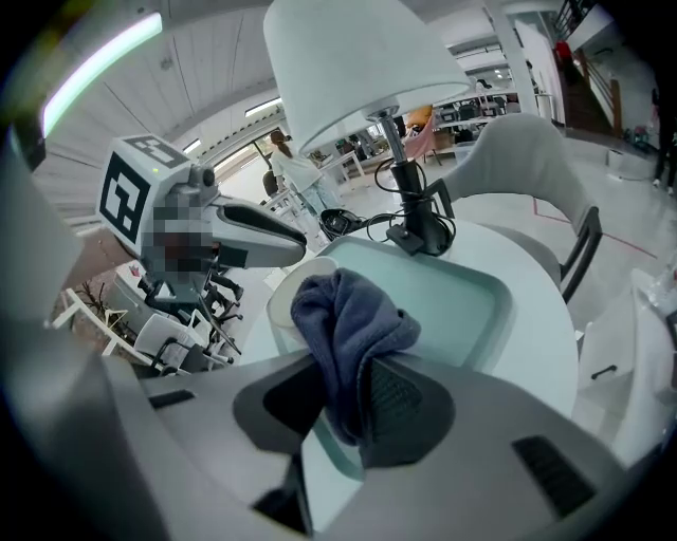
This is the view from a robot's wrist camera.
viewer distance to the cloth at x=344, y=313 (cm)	9.6
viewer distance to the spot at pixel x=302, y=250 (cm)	14.7
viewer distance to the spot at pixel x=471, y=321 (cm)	13.3
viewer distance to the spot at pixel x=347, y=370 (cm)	8.5
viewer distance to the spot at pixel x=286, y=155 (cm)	171.7
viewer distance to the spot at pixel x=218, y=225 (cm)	10.7
